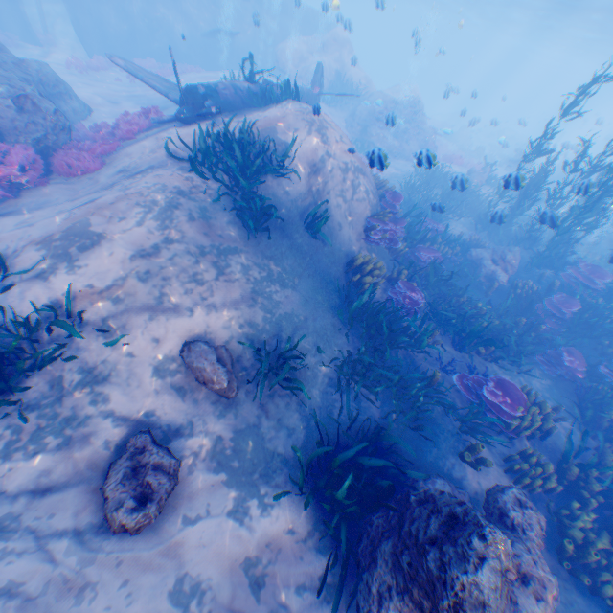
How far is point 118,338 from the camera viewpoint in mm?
5398

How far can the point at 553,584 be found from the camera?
13.7ft

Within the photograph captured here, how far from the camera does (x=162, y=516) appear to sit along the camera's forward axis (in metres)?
4.33

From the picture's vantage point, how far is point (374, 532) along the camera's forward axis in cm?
445

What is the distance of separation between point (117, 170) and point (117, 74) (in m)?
18.1

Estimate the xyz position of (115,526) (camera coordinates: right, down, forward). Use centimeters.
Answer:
(-248, 285, 397)

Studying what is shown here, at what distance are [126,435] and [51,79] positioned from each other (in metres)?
15.7

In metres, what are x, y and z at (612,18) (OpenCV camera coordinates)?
(26.91, -25.31, 26.95)

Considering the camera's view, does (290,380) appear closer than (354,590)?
No

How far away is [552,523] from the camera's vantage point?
238 inches

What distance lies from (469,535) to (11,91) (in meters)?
14.2

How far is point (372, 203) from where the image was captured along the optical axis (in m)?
10.3

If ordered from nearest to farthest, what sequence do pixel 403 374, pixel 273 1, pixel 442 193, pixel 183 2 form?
pixel 403 374 → pixel 442 193 → pixel 183 2 → pixel 273 1

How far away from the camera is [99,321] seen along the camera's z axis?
545 cm

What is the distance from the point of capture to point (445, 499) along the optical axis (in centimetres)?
419

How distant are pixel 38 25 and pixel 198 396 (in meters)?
35.2

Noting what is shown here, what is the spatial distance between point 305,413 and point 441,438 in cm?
313

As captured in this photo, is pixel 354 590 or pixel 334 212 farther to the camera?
pixel 334 212

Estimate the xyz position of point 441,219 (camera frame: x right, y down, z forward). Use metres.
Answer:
(6.68, -4.30, 15.22)

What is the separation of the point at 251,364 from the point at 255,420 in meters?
1.10

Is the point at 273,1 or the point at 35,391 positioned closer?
the point at 35,391

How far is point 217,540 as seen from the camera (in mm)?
4324

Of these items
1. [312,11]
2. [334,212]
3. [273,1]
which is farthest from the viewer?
[312,11]
